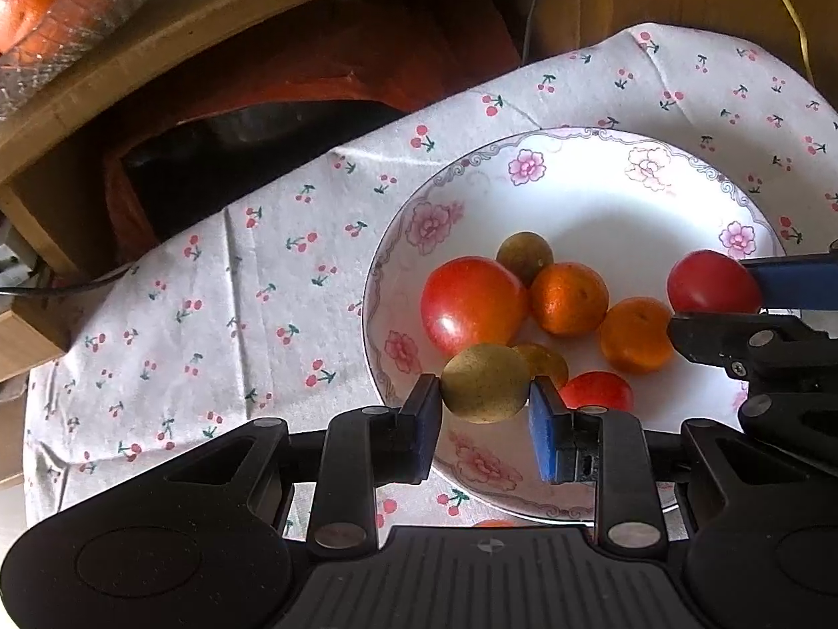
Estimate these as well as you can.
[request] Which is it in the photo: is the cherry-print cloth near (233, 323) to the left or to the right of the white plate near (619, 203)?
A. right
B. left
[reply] B. left
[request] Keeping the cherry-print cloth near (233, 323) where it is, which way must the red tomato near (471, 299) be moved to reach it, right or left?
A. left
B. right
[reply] A. left
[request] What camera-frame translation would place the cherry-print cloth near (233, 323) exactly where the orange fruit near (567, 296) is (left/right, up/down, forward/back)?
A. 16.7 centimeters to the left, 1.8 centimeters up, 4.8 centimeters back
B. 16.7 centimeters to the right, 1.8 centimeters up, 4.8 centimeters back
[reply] B. 16.7 centimeters to the right, 1.8 centimeters up, 4.8 centimeters back
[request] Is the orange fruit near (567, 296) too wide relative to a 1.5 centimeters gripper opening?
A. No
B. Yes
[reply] B. Yes
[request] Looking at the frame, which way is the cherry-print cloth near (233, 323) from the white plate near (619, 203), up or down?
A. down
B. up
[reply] A. down
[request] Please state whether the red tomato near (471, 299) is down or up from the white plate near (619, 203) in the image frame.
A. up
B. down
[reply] B. down
